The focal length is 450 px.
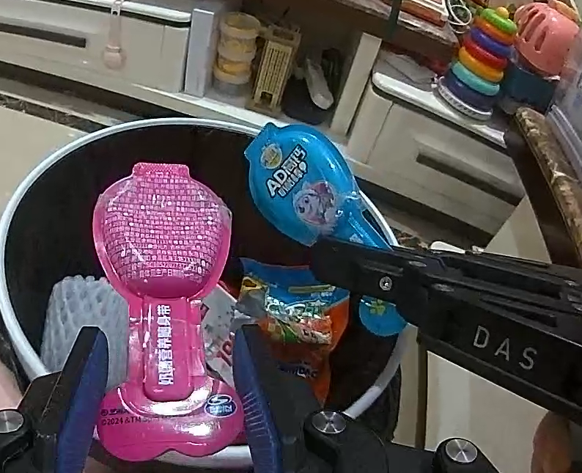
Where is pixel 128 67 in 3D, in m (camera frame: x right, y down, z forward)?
(-0.366, -0.400, 0.962)

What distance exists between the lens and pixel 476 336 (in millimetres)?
110

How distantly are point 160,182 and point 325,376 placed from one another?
15.0 cm

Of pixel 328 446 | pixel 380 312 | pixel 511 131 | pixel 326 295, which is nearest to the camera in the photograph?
pixel 328 446

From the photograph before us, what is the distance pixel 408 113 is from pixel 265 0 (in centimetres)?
37.8

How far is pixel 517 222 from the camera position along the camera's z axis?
0.72 m

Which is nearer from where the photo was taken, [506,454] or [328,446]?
[328,446]

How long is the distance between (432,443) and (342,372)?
1.691ft

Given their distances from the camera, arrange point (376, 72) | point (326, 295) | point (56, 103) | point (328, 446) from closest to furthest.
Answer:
point (328, 446) < point (326, 295) < point (376, 72) < point (56, 103)

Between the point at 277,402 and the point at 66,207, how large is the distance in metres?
0.19

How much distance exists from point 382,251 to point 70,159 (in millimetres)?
167

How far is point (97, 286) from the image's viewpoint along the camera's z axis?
21.0 centimetres

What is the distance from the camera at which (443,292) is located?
0.13 meters

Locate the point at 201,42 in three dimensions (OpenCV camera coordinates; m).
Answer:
(-0.179, -0.428, 0.919)

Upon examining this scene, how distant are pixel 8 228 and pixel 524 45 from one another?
97.9 cm

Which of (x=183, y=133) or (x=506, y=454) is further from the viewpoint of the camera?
(x=506, y=454)

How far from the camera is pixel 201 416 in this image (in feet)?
0.34

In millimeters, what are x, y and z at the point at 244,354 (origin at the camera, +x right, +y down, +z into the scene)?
(-11, 30, 111)

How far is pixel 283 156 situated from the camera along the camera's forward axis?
7.61 inches

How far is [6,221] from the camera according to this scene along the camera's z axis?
0.572ft

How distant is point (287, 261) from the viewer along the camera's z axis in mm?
307

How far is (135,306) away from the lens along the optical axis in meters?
0.12

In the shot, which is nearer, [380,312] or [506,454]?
[380,312]
